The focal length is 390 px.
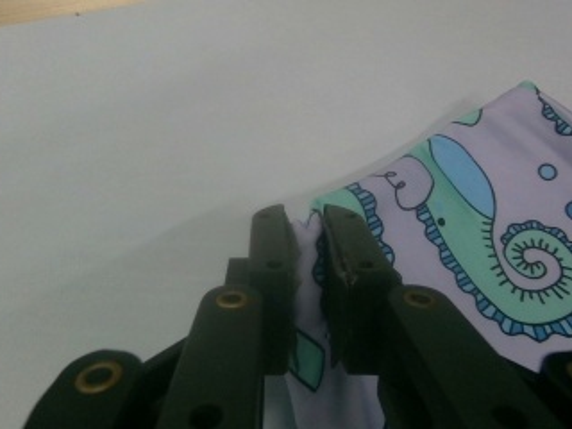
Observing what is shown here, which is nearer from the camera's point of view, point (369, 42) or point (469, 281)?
point (469, 281)

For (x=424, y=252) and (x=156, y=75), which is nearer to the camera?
(x=424, y=252)

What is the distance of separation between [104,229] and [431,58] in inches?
6.61

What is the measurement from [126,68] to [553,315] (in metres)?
0.16

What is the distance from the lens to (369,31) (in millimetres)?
190

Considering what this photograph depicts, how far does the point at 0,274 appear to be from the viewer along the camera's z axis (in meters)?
0.10

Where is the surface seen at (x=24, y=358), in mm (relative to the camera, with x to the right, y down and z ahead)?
(-63, 35, 89)

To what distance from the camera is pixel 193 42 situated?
6.23 inches

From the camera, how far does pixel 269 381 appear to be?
0.263ft

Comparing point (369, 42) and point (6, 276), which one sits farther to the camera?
point (369, 42)

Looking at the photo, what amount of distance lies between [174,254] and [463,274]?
79 millimetres

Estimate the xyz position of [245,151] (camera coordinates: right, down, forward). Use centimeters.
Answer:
(-1.4, -2.2, 13.5)

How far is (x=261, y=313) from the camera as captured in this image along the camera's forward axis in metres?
0.07

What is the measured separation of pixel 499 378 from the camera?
0.05 metres

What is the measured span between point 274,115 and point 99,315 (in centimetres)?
9.2

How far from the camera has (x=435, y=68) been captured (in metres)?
0.19

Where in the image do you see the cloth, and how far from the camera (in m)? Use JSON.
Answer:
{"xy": [513, 233], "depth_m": 0.116}

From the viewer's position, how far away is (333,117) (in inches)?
6.06
